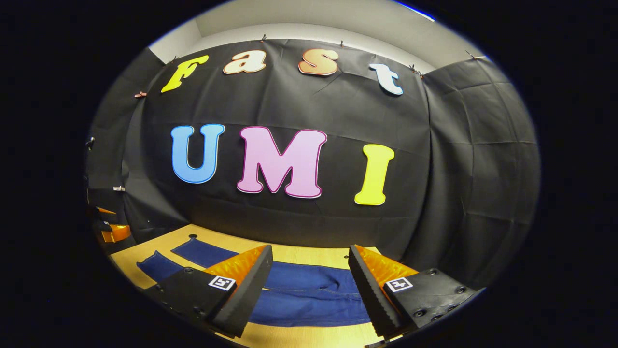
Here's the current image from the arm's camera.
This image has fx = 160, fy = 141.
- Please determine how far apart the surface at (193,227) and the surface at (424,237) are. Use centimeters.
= 135
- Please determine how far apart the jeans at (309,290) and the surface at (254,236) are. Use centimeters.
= 40
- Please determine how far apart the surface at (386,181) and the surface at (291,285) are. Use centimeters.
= 65
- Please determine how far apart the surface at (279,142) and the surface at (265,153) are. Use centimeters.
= 8
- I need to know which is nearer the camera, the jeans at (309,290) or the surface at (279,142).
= jeans at (309,290)
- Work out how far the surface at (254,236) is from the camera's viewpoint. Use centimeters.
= 67
